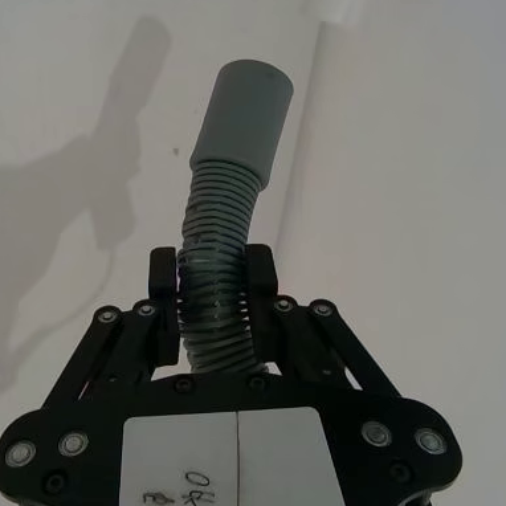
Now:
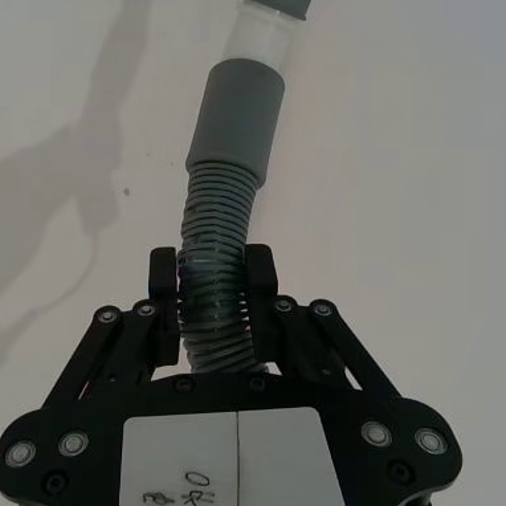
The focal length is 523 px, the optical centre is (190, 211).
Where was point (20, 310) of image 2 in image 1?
[79, 269]
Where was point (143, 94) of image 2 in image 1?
[201, 44]
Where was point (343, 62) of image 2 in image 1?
[406, 12]
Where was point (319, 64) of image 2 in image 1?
[381, 13]
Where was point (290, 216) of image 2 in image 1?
[348, 175]
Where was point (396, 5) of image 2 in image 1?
out of view
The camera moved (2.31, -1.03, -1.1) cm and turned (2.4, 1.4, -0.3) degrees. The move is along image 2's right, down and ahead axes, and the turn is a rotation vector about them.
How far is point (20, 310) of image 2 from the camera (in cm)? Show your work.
Match in image 1: (79, 269)
Lens distortion: small
With the camera's turn undone = (79, 269) rotated by (-2.4, -1.4, 0.3) degrees = (65, 291)
Parallax in x = 65 - 20 = 45 px
Pixels from centre = 65 - 190 = -125 px
Depth = (focal length * move right - pixels from centre * move ahead) / parallax = (523 * 2.31 - (-125) * (-1.1)) / 45 = (1208.13 - 137.5) / 45 = 1070.63 / 45 = 23.8 cm
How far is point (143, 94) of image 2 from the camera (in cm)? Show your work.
Match in image 1: (201, 44)
Lens distortion: small
With the camera's turn undone = (201, 44) rotated by (-2.4, -1.4, 0.3) degrees = (189, 68)
Parallax in x = 189 - 143 = 46 px
Pixels from centre = 189 - 190 = -1 px
Depth = (focal length * move right - pixels from centre * move ahead) / parallax = (523 * 2.31 - (-1) * (-1.1)) / 46 = (1208.13 - 1.1) / 46 = 1207.03 / 46 = 26.2 cm
